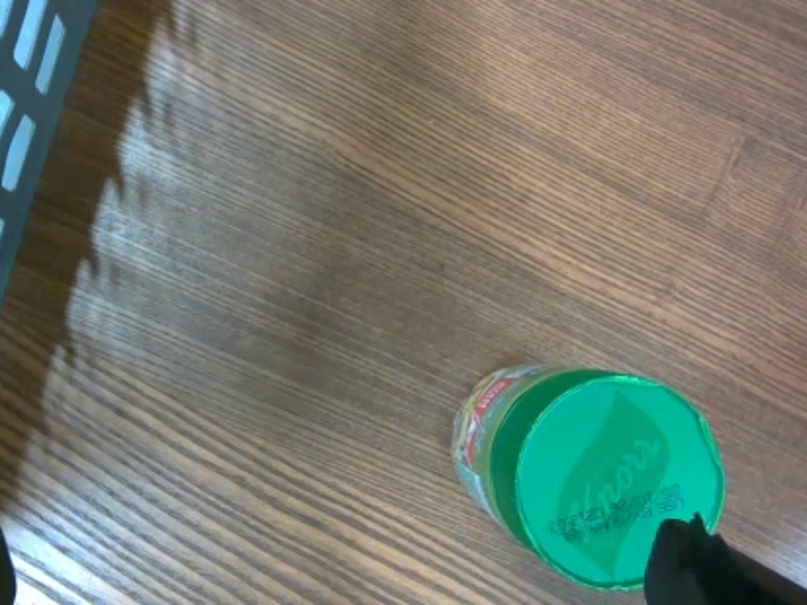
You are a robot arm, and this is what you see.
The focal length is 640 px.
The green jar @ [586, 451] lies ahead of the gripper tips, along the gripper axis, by 8.6 centimeters.
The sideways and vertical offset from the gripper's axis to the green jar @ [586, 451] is 7.7 centimeters right and 4.4 centimeters down.
